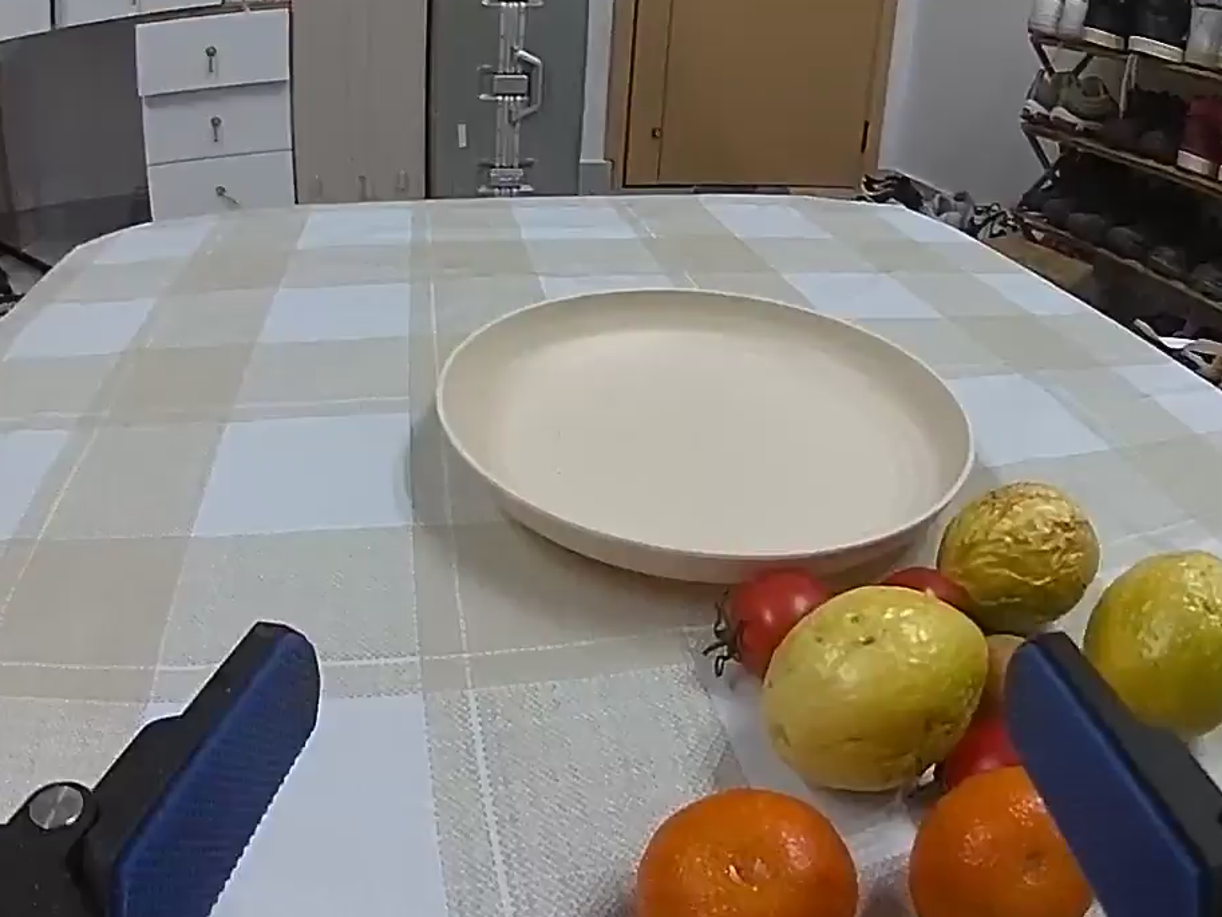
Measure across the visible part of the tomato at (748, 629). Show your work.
Physical size ≈ 3.9 cm
Edges: (716, 667), (800, 570)
Size in pixels = √((800 - 716)² + (667 - 570)²) = 128 px
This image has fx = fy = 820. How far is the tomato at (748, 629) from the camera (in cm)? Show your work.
Depth = focal length × physical size / size in pixels = 820 × 3.9 / 128 = 25.0 cm
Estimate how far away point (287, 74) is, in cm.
190.0
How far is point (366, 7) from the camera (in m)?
1.936
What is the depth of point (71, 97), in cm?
207.4
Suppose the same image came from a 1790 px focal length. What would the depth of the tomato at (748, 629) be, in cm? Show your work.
Depth = focal length × physical size / size in pixels = 1790 × 3.9 / 128 = 54.5 cm
